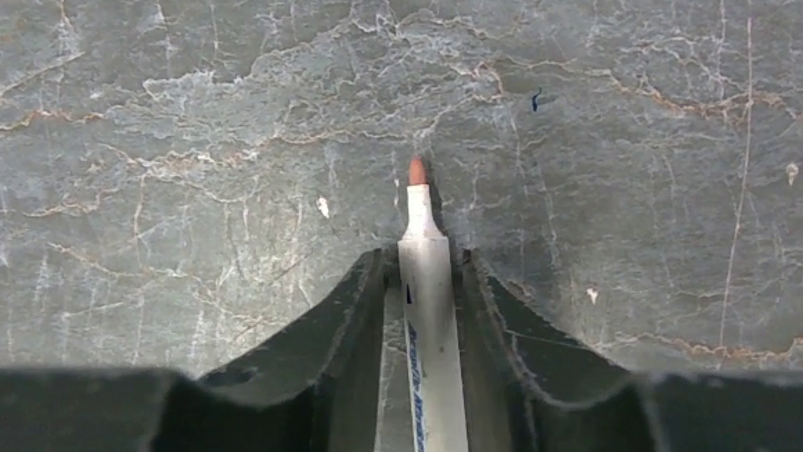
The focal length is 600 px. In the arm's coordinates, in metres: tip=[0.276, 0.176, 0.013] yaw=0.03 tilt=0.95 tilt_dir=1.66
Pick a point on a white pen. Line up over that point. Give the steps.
White pen: at (422, 247)
Spot straight below the gripper: (423, 262)
Error right in the picture ≈ 0.000 m
Error up in the picture ≈ 0.004 m
Picture right, in the arm's axes = (cos(yaw), sin(yaw)) = (cos(0.03), sin(0.03)) = (1.000, 0.030)
Picture up, in the arm's axes = (-sin(yaw), cos(yaw)) = (-0.030, 1.000)
Move = error right × picture right + error up × picture up = 0.000 × (1.000, 0.030) + 0.004 × (-0.030, 1.000) = (0.000, 0.004) m
New position = tip + move = (0.276, 0.176) + (0.000, 0.004) = (0.276, 0.180) m
Length of the move = √(0.000² + 0.004²) = 0.004 m
Lined up already (within 0.02 m)? 0.004 < 0.02, so yes
